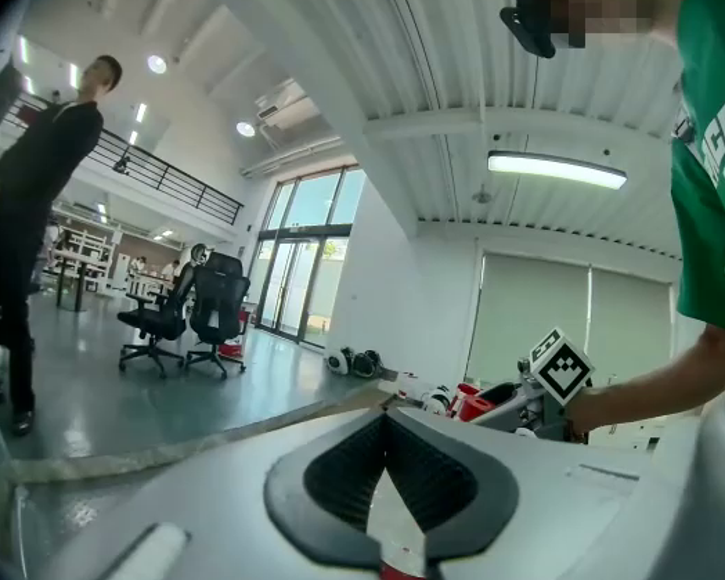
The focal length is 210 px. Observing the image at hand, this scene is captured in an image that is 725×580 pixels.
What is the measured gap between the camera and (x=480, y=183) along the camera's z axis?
1988 mm

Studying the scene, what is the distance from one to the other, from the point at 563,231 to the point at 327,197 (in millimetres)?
4813

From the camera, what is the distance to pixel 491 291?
8.874 ft

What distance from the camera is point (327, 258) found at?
14.754 feet

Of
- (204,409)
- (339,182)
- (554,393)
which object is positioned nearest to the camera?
(554,393)

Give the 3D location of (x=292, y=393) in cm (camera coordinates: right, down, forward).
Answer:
(-68.0, 97.5, 181.3)

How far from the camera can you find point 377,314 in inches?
131.49

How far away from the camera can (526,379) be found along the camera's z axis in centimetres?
22.5

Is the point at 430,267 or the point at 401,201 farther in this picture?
the point at 430,267

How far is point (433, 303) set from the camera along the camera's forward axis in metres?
2.961

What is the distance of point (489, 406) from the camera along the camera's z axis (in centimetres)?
25.8

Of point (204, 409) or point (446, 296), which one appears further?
point (446, 296)

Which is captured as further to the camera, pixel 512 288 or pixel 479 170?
pixel 512 288

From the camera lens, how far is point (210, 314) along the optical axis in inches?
65.95

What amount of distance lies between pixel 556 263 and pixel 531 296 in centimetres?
66.4

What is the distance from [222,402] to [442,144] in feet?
9.351

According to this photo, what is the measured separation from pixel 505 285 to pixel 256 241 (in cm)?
613.9

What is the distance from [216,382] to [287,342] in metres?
2.607

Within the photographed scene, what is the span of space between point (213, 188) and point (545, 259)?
7808 millimetres

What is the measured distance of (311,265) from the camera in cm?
465.0

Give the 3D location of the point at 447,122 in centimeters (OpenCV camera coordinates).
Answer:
(60.9, -128.8, 128.0)

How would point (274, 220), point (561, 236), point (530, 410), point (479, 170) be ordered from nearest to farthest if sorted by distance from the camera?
point (530, 410) → point (479, 170) → point (561, 236) → point (274, 220)

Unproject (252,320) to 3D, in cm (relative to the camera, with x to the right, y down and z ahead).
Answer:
(-288.1, 76.0, 514.7)
